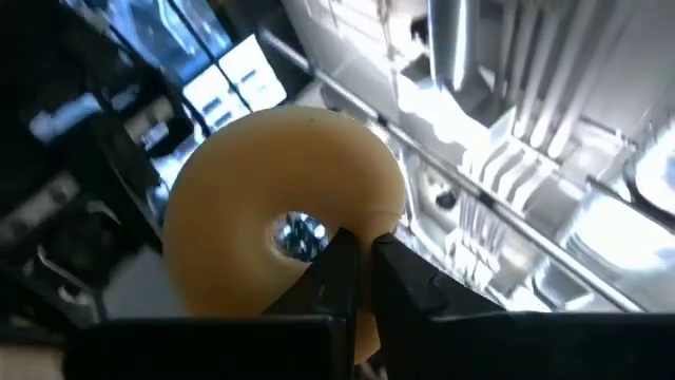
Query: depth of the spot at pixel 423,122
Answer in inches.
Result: 145
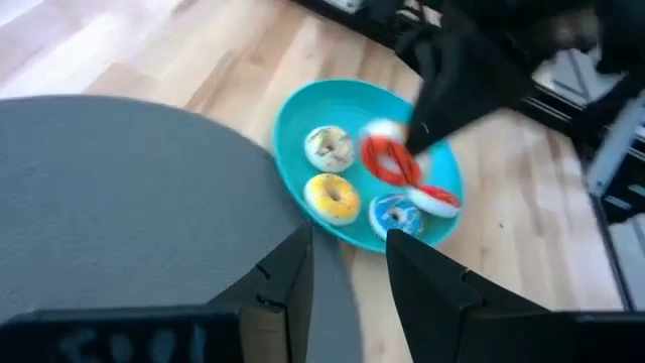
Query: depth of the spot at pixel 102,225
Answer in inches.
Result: 9
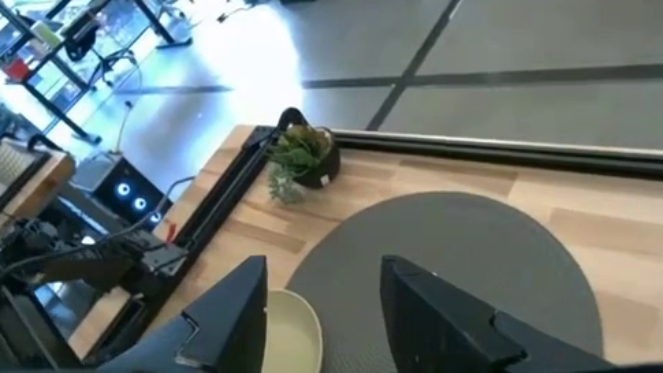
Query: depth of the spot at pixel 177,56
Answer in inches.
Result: 164
